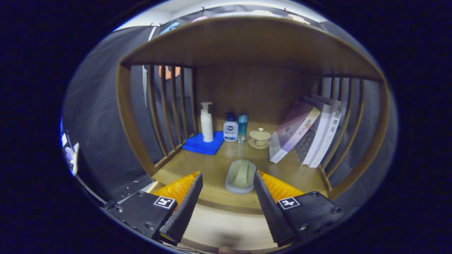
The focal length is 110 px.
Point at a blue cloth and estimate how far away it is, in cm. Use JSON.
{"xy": [195, 145], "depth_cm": 41.8}
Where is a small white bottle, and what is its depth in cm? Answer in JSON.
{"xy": [230, 125], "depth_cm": 45.5}
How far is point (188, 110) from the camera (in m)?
0.469
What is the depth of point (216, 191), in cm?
24.3
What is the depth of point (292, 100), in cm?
38.3
